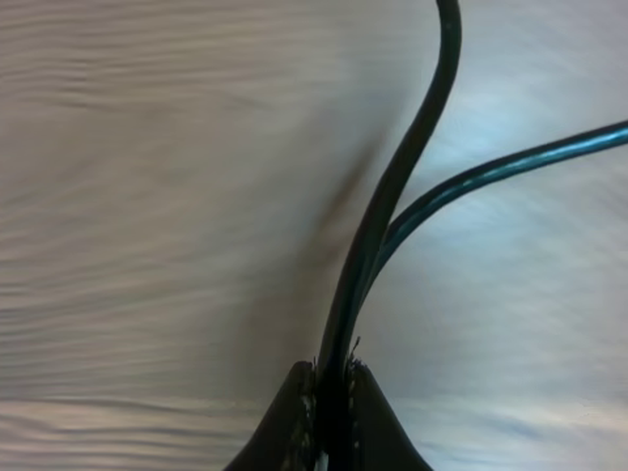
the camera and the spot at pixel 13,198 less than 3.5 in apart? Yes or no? No
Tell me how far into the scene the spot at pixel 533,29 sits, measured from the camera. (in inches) About 5.9 in from the camera.
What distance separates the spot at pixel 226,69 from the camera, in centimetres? Approximately 17.0 cm.
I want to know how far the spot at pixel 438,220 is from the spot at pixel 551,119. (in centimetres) About 5.5 cm.
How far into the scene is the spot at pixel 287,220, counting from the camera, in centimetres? The camera is 16.9 cm from the spot at pixel 287,220.
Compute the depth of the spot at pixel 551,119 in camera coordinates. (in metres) That's 0.151 m.
